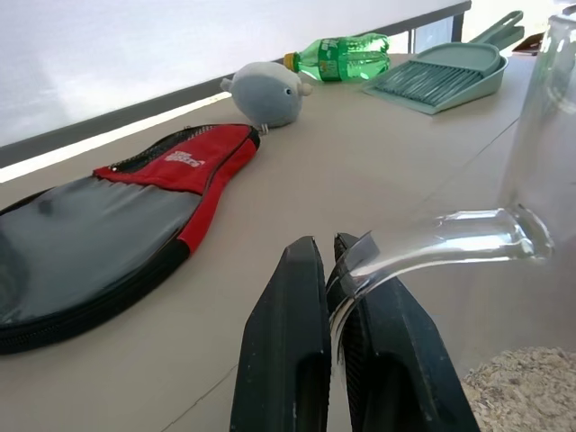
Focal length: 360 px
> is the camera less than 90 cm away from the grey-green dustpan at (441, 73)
Yes
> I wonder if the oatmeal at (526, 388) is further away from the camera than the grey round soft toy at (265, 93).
No
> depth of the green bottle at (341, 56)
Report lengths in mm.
Approximately 529 mm
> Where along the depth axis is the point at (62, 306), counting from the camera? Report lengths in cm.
Approximately 18 cm
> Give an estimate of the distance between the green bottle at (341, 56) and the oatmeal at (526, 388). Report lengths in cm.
Approximately 51 cm
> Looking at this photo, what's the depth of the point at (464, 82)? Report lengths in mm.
Approximately 409 mm
